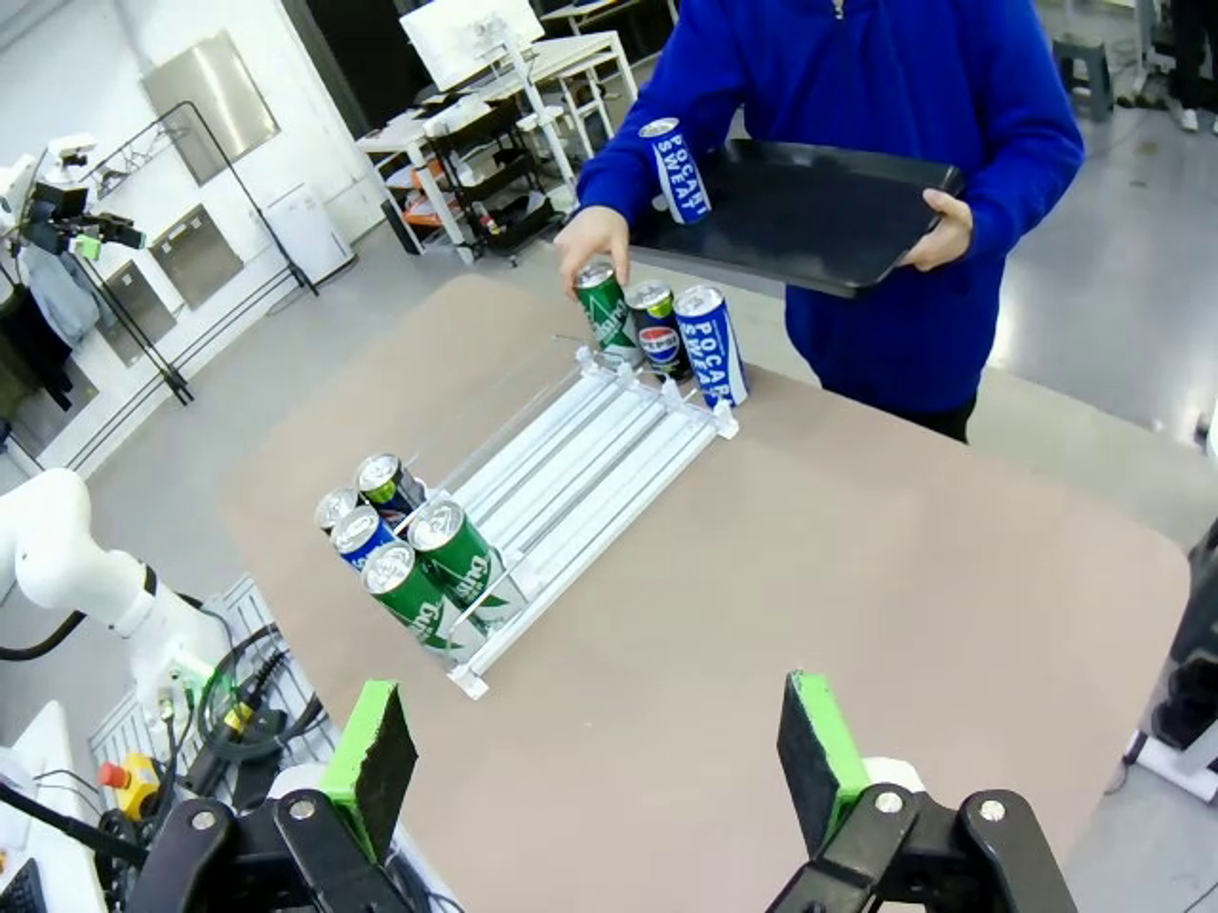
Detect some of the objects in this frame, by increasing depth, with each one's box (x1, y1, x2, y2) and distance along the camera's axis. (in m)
white desk: [221, 276, 1188, 913], 0.487 m
blue and white can: [331, 506, 396, 571], 0.579 m
blue and white can: [674, 285, 748, 409], 0.648 m
black pepsi can: [626, 282, 693, 380], 0.716 m
white can rack: [428, 346, 738, 698], 0.758 m
blue and white can: [639, 118, 712, 224], 0.814 m
white computer monitor: [402, 0, 544, 91], 2.501 m
gray stool: [1052, 34, 1115, 122], 2.591 m
white desk: [356, 32, 638, 264], 2.747 m
black metal clothes rack: [86, 101, 318, 297], 3.097 m
black metal clothes rack: [430, 101, 556, 262], 3.098 m
black metal clothes rack: [76, 255, 194, 405], 3.595 m

